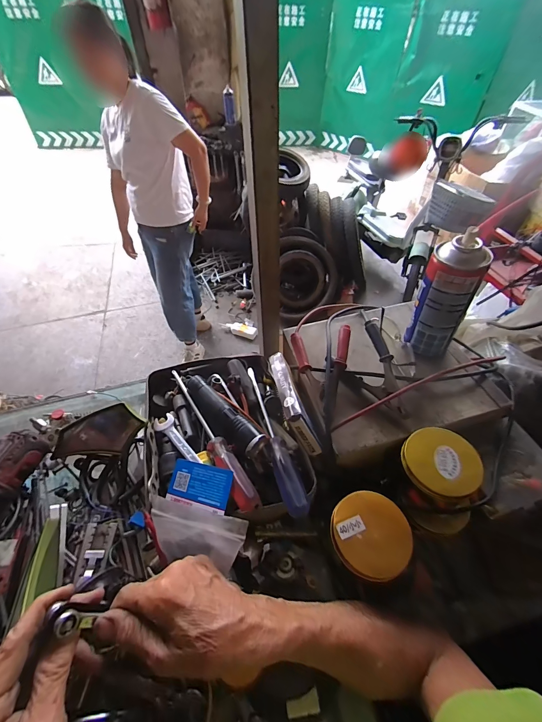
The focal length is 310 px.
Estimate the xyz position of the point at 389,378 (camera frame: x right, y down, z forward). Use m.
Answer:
(0.157, 0.023, 0.407)

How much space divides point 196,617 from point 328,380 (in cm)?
27.7

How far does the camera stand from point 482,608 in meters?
0.435

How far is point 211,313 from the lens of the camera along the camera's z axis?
2259 mm

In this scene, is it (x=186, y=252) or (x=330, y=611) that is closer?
(x=330, y=611)

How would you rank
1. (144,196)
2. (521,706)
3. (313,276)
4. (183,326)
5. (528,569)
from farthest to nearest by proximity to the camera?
(313,276) > (183,326) > (144,196) > (528,569) > (521,706)

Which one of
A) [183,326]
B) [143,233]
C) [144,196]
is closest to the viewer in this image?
[144,196]

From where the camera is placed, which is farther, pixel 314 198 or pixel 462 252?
pixel 314 198

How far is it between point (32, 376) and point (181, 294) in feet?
3.736

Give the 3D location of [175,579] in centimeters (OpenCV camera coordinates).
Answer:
(-7.9, 18.1, 25.4)

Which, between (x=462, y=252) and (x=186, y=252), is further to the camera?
(x=186, y=252)

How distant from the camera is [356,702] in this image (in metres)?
0.293

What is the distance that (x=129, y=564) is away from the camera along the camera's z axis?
36.1cm

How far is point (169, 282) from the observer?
1.585m

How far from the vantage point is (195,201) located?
148.7cm

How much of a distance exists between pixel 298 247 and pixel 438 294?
1856mm

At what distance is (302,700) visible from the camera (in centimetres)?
29.5

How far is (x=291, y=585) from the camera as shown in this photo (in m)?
0.340

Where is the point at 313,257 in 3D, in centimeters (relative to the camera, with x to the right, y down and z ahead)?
(29.6, -72.0, 212.5)

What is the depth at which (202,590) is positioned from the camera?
256mm

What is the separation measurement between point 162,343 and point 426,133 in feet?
7.409

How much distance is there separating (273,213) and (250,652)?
44.5 centimetres

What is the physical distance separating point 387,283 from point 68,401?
2.499m
